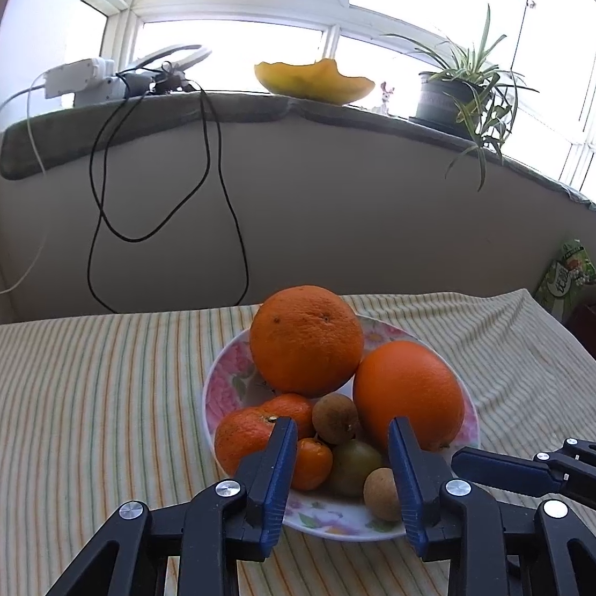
### Planning a pinch grasp: is the brown kiwi seen at x=336, y=416 narrower than the 1 centimetre finger gap?
no

### Which would the camera see as farther away: the potted plant or the flowered plate?
the potted plant

### So how far away from us is the brown kiwi seen at x=336, y=416 in this picture? A rough figure will do.
approx. 17 centimetres

